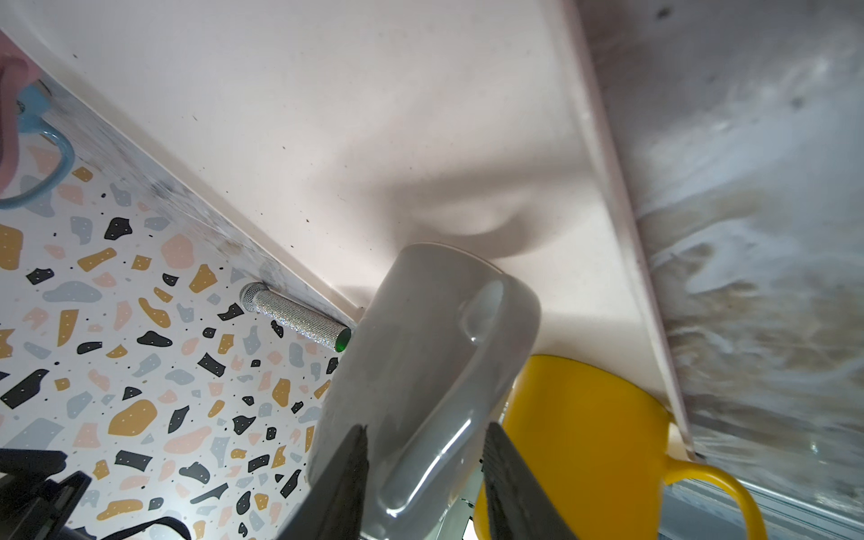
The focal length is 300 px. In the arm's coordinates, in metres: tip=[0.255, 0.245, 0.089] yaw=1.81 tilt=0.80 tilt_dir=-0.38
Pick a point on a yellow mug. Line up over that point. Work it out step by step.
Yellow mug: pixel (586, 428)
Spot straight below the gripper: (457, 367)
Error right in the image ≈ 0.067 m
Error up in the image ≈ -0.058 m
Image right, in the arm's axes = (cos(yaw), sin(yaw)) = (cos(1.81), sin(1.81)) = (-0.237, 0.972)
Image up, in the arm's axes = (-sin(yaw), cos(yaw)) = (-0.972, -0.237)
Move = error right * image right + error up * image up = 0.067 * (-0.237, 0.972) + (-0.058) * (-0.972, -0.237) = (0.040, 0.079) m
Goal = tip + move = (0.255, 0.245) + (0.040, 0.079) = (0.295, 0.324) m
Length of the move = sqrt(0.040^2 + 0.079^2) = 0.089 m
Lined up before the move (within 0.02 m)? 0.089 >= 0.02, so no
